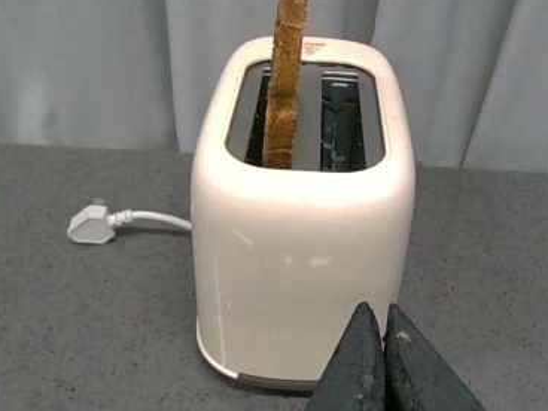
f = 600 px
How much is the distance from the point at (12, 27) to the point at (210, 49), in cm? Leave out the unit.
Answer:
19.1
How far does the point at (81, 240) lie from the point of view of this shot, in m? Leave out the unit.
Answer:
0.509
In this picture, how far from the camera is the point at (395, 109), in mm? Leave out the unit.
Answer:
369
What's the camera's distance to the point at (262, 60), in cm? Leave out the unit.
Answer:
42.2
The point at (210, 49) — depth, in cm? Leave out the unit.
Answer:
56.5
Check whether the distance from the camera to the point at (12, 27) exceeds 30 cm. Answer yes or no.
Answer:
yes
